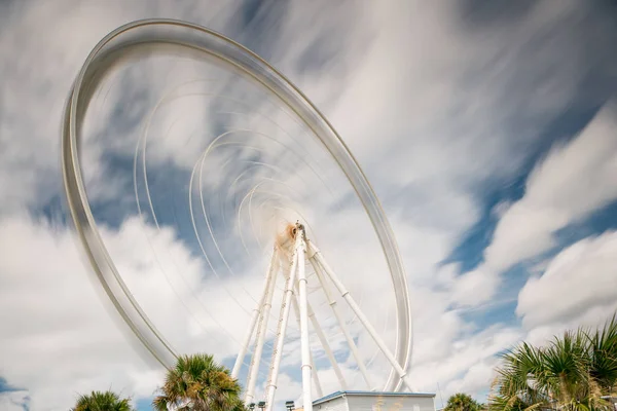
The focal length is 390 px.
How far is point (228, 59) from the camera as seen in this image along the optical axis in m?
23.1

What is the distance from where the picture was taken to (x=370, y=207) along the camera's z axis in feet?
100

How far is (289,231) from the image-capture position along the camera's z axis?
27906 millimetres

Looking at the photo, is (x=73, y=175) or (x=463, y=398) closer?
(x=73, y=175)

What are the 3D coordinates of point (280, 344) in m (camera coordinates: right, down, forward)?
(-1.60, 7.88, 22.27)

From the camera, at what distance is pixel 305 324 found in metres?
22.1

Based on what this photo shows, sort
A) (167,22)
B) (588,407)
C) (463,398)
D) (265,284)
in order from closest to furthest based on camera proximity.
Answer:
(588,407) < (167,22) < (265,284) < (463,398)

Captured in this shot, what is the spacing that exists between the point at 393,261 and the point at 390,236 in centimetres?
202

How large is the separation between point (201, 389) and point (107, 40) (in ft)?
49.1

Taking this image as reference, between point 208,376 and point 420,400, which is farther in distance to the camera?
point 420,400

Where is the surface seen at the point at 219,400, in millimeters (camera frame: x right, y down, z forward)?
(-3188, 6985, 14117)

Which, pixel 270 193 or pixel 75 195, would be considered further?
pixel 270 193

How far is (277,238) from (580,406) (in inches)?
873

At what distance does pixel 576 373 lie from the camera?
773 centimetres

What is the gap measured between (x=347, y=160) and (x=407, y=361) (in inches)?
618

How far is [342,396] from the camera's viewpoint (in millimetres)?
20047

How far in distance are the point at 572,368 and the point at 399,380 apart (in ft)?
68.8

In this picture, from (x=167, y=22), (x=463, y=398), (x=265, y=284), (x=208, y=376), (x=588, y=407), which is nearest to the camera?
(x=588, y=407)

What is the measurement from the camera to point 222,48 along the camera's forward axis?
2272 cm

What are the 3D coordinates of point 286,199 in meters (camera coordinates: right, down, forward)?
(-1.58, -0.40, 28.14)

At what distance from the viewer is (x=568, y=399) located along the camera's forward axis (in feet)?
25.4

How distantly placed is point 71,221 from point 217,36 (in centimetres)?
1281

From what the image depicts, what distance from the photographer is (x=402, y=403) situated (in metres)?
22.2
